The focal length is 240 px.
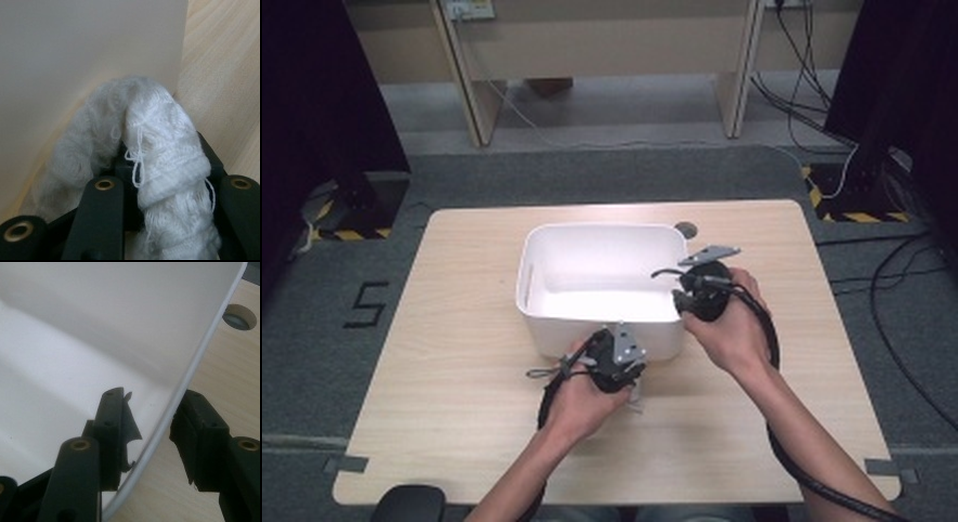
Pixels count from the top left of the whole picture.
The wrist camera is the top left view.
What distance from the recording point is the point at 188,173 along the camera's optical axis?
69mm

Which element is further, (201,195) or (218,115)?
(218,115)

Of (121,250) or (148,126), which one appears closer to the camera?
(121,250)

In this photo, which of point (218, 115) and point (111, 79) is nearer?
point (111, 79)

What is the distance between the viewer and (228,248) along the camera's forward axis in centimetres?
6.4

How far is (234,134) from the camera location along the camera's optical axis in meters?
0.15

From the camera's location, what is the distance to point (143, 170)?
2.87 inches

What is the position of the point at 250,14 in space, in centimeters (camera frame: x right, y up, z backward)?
(10.4, 9.9, -19.6)

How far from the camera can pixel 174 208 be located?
6.7 centimetres

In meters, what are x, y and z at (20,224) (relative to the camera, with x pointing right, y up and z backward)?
(-0.028, -0.025, -0.062)

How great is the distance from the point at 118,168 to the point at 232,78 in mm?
132

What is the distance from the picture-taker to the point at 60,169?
0.279ft

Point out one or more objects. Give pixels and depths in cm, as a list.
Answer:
- bunched white cloth (148, 130): 7.7 cm

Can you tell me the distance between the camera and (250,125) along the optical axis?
0.15 metres

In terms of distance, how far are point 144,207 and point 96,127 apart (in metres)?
0.03

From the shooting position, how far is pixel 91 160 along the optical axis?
0.286 feet
